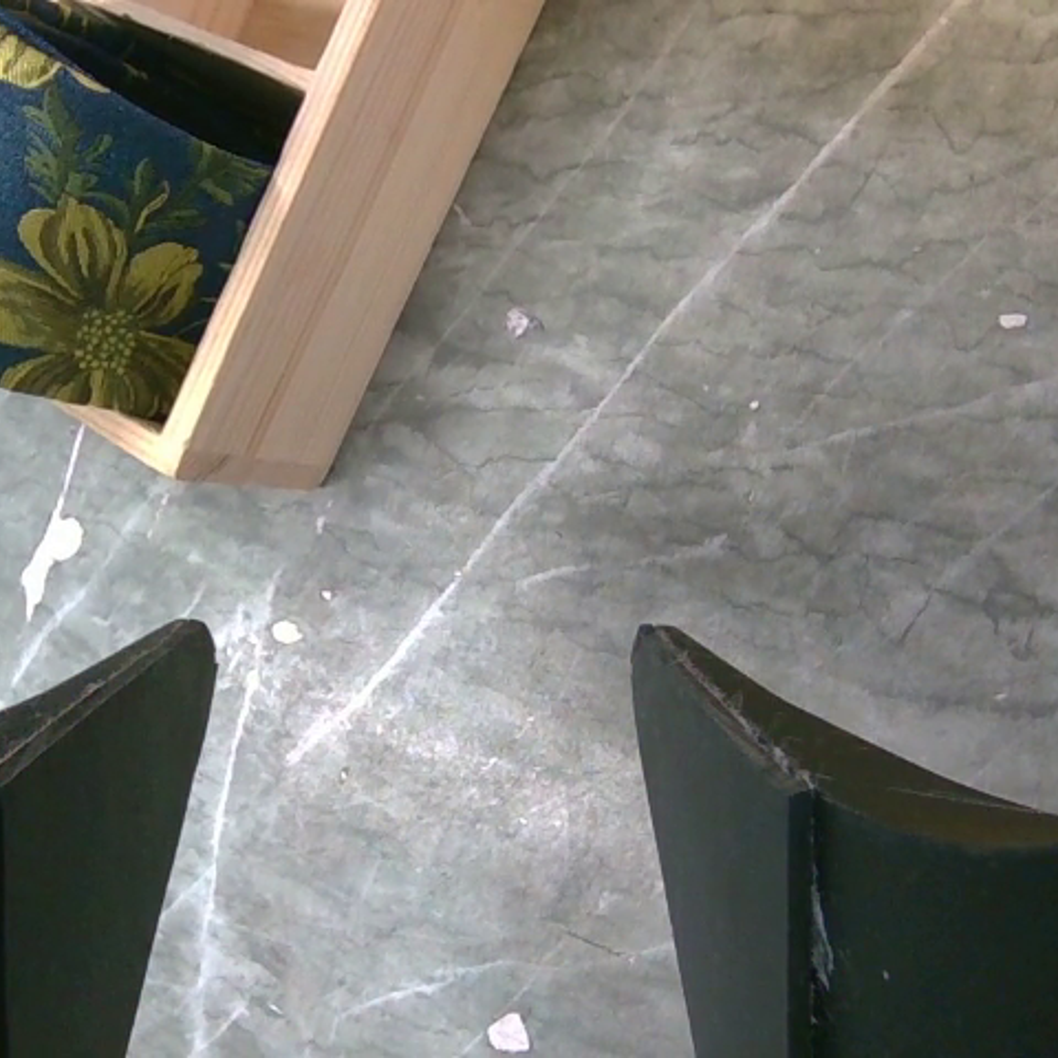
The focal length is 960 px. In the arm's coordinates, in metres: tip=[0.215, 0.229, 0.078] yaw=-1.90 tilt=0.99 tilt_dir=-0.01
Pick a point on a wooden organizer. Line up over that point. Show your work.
Wooden organizer: at (397, 65)
Spot straight below the gripper: (568, 622)
Offset right in the picture ≈ -0.018 m
Offset up in the picture ≈ 0.109 m
Picture right, in the arm's axes = (cos(yaw), sin(yaw)) = (cos(-1.90), sin(-1.90)) = (-0.323, -0.946)
Picture up, in the arm's axes = (-sin(yaw), cos(yaw)) = (0.946, -0.323)
Move = offset right × picture right + offset up × picture up = -0.018 × (-0.323, -0.946) + 0.109 × (0.946, -0.323) = (0.109, -0.018) m
Goal = tip + move = (0.215, 0.229) + (0.109, -0.018) = (0.324, 0.211) m
Length of the move = √(0.109² + (-0.018)²) = 0.110 m
Lined up before moving (within 0.02 m)? 0.110 ≥ 0.02, so no
